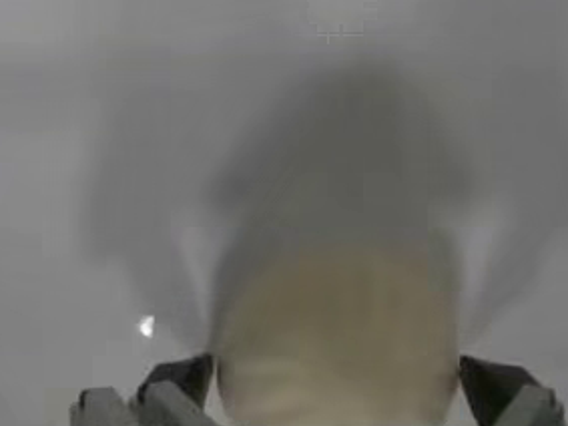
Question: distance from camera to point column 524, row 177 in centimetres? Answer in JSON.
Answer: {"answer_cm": 21.9}

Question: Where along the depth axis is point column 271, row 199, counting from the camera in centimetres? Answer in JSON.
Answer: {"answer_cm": 22.0}

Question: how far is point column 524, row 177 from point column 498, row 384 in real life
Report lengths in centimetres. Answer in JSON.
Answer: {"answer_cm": 7.1}

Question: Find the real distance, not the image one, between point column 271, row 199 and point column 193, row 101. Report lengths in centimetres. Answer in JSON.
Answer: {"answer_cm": 4.1}

